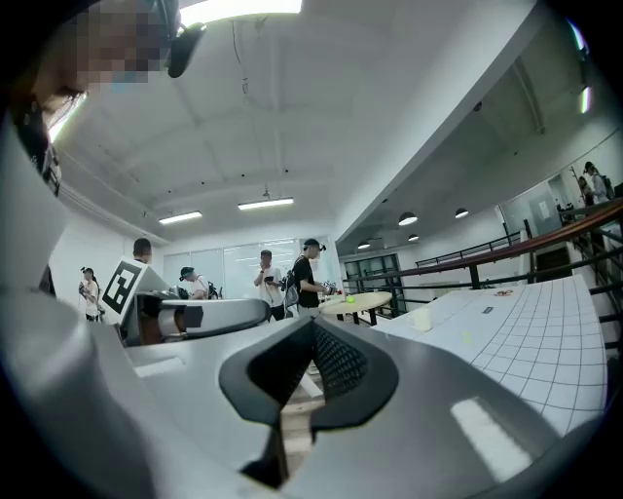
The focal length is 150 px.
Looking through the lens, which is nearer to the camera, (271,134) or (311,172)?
(271,134)

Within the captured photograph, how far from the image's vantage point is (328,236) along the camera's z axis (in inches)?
148.73

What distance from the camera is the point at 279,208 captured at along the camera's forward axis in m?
3.774

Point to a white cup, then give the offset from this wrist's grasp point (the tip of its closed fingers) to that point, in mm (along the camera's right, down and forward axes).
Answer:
[421, 319], offset (503, 291, 437)

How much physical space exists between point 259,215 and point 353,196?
8.241ft

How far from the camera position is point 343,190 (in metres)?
2.773

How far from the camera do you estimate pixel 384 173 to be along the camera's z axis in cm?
144.4

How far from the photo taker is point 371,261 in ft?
16.960

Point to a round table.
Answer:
(355, 303)

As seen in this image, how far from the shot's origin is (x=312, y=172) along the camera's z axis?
303.6cm

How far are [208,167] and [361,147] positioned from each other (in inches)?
115.23

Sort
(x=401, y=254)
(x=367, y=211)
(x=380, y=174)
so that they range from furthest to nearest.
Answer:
1. (x=401, y=254)
2. (x=367, y=211)
3. (x=380, y=174)

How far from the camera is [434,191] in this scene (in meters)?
3.492

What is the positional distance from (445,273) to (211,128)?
720.9 centimetres

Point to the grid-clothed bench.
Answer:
(544,341)

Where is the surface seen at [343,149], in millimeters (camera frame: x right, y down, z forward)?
(541, -1794, 2457)

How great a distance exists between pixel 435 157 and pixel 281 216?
3.914 metres

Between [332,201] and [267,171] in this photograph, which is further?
[332,201]

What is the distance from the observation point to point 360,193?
6.843 ft

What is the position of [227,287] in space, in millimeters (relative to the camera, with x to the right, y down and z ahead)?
(-2183, 1086, 3278)
